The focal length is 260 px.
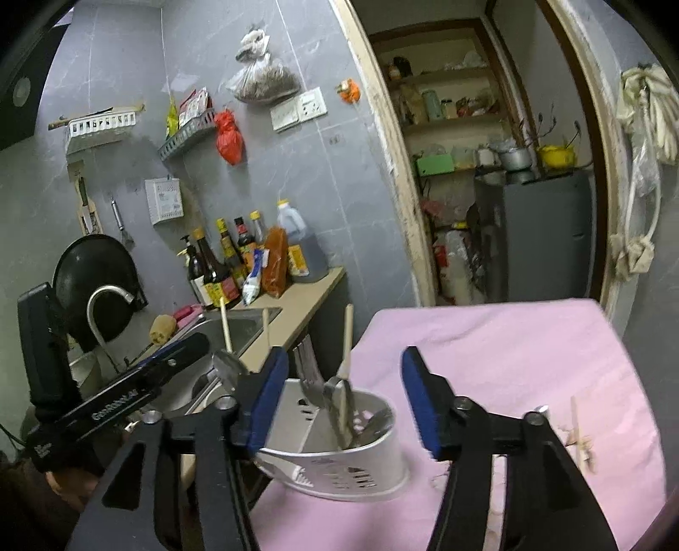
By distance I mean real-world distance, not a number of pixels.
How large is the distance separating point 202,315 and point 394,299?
2.078ft

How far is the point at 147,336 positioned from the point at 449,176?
78.56 inches

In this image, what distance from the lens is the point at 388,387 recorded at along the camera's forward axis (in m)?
0.335

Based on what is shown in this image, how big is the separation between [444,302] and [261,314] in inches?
55.45

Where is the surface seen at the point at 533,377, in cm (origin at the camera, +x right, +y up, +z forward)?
(25.3, -12.1, 26.0)

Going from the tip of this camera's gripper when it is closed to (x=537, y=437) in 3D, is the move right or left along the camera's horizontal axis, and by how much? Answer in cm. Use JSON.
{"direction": "right", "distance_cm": 6.4}

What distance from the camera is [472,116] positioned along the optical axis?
138.2 centimetres

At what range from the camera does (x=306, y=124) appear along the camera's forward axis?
24.92 inches

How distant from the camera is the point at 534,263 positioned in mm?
909

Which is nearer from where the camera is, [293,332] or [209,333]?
[293,332]

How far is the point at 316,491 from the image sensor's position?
8.12 inches

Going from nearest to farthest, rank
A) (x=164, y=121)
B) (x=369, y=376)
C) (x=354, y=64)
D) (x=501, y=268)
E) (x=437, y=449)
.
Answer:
1. (x=437, y=449)
2. (x=369, y=376)
3. (x=354, y=64)
4. (x=164, y=121)
5. (x=501, y=268)

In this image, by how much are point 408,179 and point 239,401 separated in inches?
27.26

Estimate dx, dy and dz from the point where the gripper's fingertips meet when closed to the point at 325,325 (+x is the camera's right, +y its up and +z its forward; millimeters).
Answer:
(-59, -106, 817)

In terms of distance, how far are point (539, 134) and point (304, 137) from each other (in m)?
1.505

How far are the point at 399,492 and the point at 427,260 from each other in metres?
0.663

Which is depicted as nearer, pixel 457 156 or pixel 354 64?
pixel 354 64

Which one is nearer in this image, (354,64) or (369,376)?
(369,376)

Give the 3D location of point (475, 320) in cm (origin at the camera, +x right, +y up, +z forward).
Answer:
(22.9, -5.9, 40.2)

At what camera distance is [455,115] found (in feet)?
4.700

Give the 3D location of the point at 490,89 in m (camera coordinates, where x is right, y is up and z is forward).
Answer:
(1.087, 1.436, 1.250)

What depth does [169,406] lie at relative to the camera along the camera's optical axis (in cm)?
54.8

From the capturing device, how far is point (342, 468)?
0.162m

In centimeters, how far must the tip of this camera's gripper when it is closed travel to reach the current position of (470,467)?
8.6

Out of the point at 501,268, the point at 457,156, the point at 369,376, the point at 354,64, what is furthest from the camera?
the point at 457,156

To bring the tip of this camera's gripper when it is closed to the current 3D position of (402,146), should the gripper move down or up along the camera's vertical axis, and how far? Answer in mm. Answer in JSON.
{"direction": "up", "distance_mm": 416}

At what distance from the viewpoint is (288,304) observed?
673 millimetres
